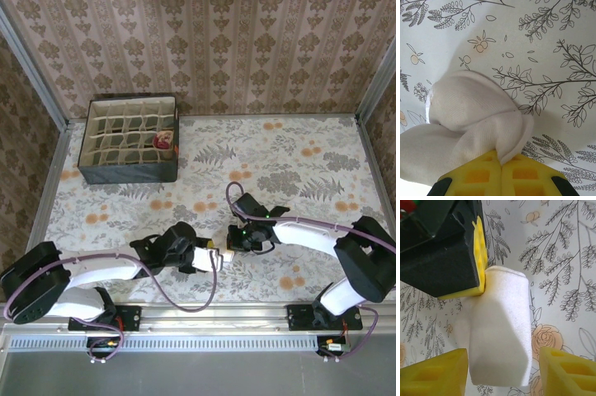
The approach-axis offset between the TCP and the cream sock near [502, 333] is 21 mm.
